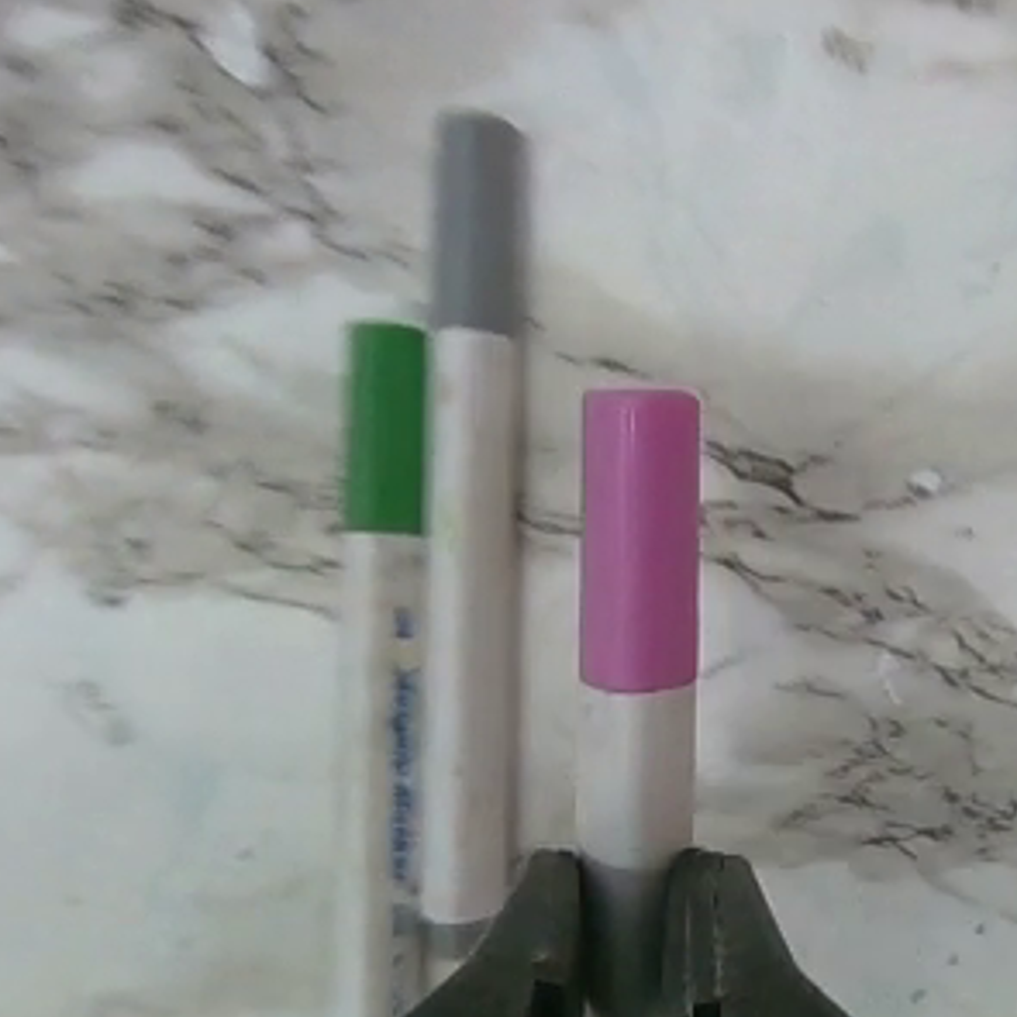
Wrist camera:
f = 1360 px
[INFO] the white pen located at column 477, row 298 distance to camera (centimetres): 19.2
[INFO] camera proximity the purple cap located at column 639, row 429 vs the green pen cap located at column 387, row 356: purple cap
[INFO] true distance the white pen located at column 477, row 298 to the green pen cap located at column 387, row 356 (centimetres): 1.6
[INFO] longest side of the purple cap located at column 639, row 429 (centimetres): 3.0
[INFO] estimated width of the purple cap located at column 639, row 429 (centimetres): 1.2
